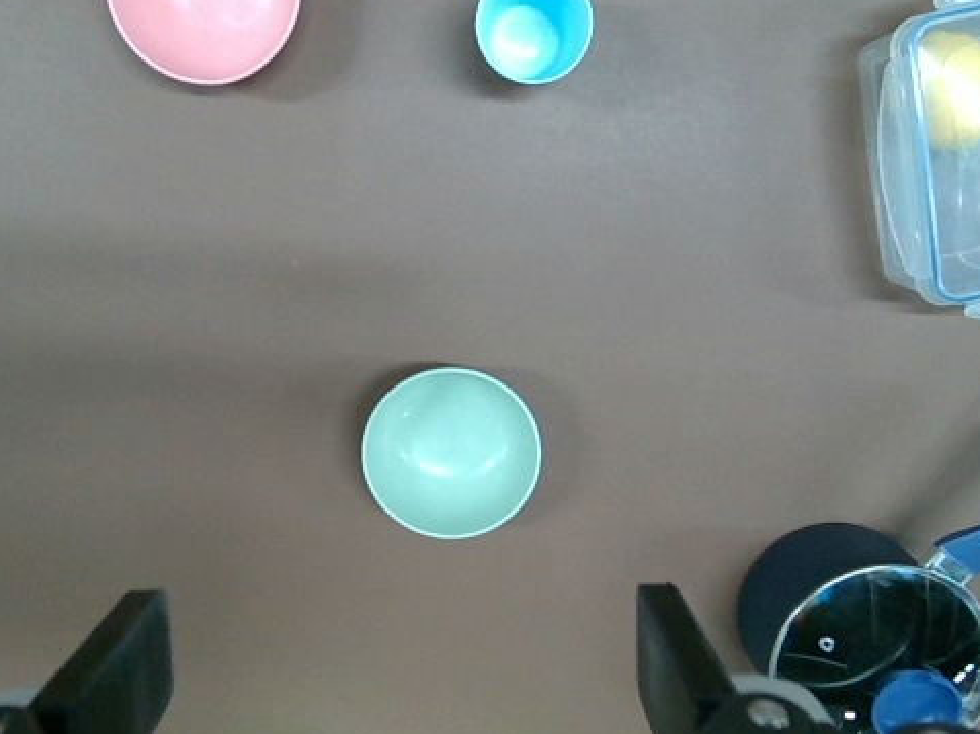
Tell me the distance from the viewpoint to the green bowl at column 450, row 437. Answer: 25.5 in
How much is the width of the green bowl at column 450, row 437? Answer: 5.4 in
